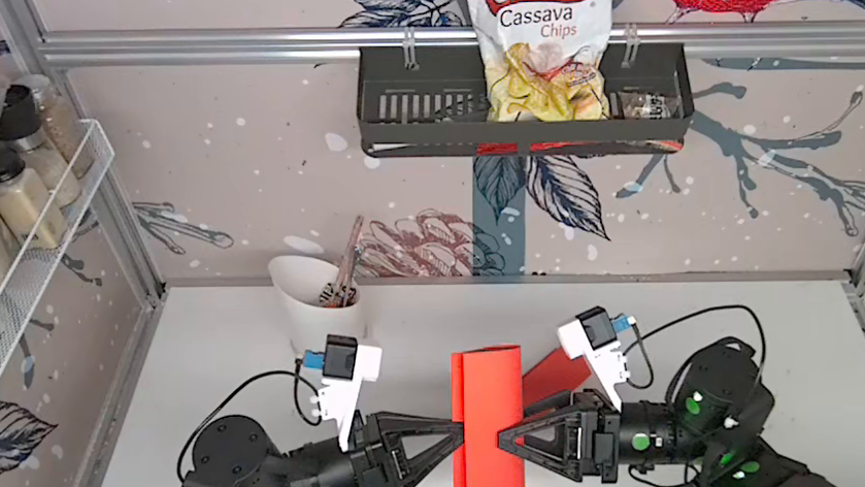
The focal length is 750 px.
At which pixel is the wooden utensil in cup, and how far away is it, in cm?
(335, 294), 111.1 cm
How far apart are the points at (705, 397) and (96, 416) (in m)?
0.92
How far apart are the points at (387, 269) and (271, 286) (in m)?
0.30
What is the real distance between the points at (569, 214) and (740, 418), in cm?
67.9
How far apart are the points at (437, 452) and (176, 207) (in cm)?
74.3
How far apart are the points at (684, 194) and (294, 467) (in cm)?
81.5
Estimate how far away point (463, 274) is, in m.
1.27
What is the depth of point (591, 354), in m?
0.66
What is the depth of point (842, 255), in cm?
125.4
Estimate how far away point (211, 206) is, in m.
1.18
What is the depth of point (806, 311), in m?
1.21
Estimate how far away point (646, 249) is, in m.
1.25
